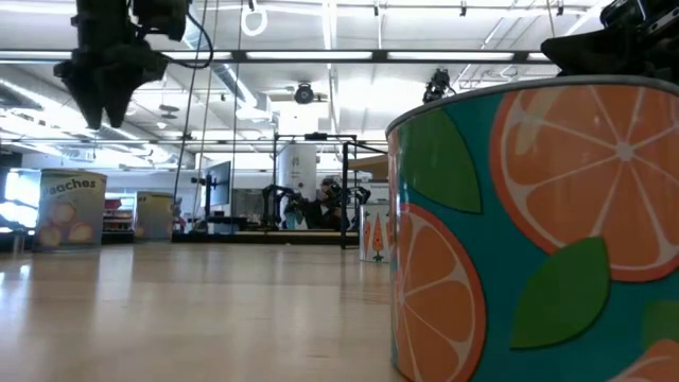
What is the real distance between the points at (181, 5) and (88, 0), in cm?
11.5
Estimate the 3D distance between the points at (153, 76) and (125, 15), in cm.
8.9
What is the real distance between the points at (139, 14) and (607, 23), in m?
0.623
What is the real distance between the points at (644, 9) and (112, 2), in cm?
64.4
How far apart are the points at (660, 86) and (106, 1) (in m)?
0.683
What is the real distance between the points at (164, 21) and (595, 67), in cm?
56.4
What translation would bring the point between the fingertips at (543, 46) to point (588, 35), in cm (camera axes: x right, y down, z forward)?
4.0, -0.6, -1.4
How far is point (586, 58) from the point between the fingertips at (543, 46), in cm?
4.4
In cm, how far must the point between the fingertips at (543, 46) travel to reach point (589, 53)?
4.5
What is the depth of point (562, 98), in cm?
47.2
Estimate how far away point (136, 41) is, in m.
0.496
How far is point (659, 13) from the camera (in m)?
0.369
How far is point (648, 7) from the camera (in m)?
0.373
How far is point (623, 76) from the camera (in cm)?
39.1
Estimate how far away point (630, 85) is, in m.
0.387
